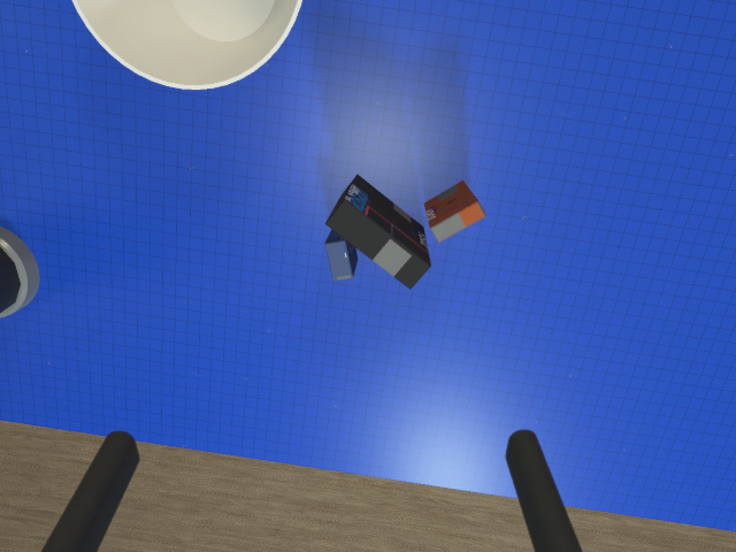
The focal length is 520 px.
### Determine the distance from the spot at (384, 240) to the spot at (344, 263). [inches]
3.0

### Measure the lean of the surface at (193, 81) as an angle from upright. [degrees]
25

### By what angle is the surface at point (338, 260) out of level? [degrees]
0

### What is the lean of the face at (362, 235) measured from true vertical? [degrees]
90

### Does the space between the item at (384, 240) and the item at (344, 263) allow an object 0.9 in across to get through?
no

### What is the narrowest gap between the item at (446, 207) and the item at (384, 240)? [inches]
0.5

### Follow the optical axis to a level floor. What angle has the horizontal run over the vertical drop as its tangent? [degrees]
19

